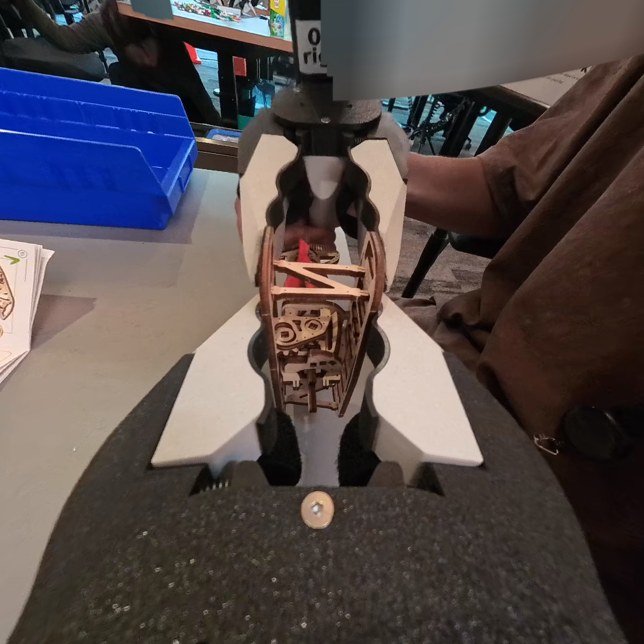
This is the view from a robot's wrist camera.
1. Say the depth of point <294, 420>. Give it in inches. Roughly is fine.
9 inches
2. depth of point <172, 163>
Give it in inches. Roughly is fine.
15 inches
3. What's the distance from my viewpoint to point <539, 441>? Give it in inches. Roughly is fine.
8 inches
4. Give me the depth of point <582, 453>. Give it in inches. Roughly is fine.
7 inches
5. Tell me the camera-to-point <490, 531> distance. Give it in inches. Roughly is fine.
2 inches
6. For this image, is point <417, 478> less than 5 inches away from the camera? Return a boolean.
true
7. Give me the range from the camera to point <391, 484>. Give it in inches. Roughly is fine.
2 inches
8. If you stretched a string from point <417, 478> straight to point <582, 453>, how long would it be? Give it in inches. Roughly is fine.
7 inches
